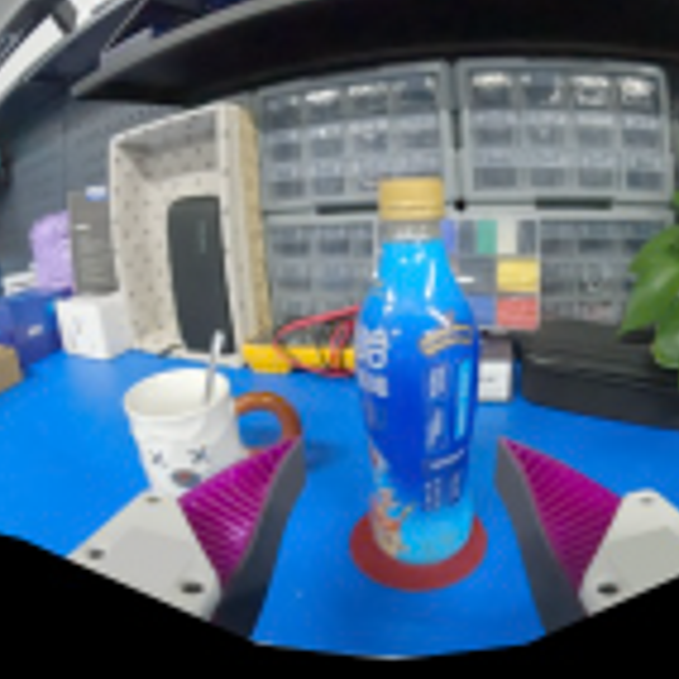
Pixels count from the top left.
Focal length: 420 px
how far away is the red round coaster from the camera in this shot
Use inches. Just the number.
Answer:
8.7
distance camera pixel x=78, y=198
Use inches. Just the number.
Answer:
24.7
